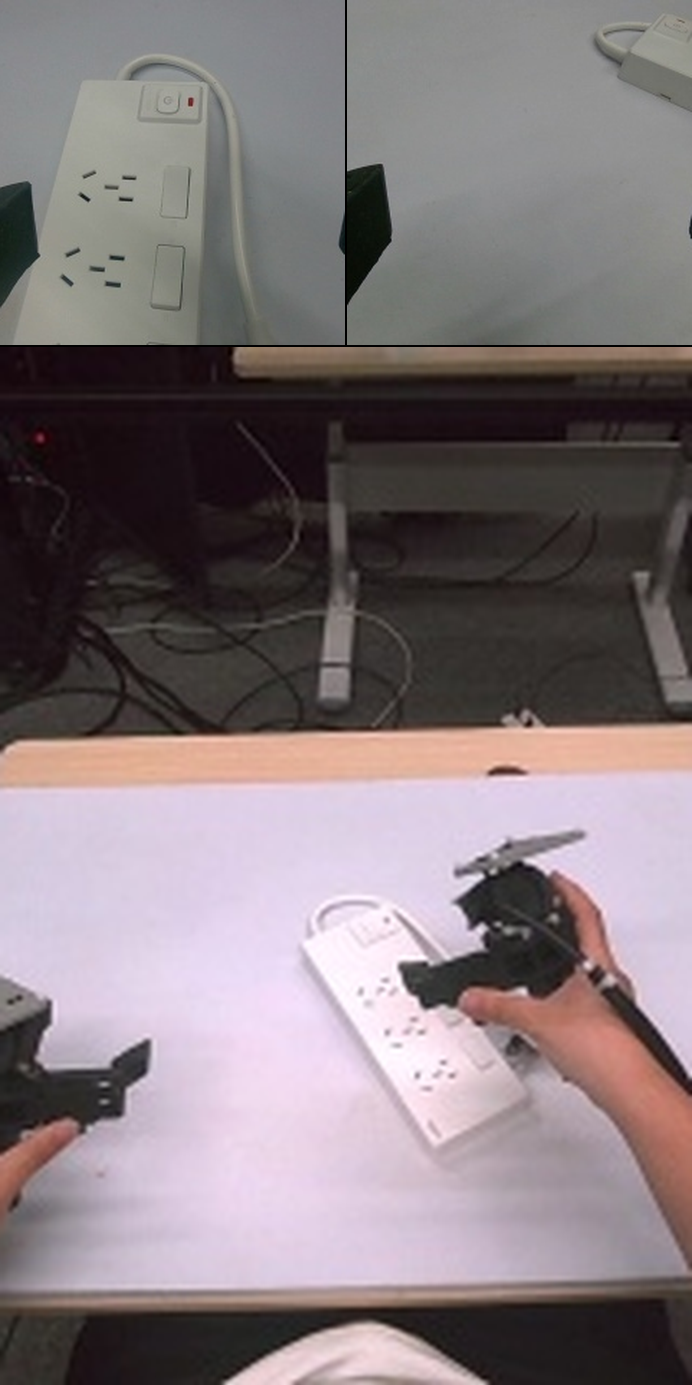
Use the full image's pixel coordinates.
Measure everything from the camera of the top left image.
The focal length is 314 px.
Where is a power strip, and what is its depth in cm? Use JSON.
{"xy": [128, 216], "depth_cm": 16.6}
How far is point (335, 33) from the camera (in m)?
0.238
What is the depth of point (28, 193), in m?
0.084
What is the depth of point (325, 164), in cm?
19.3
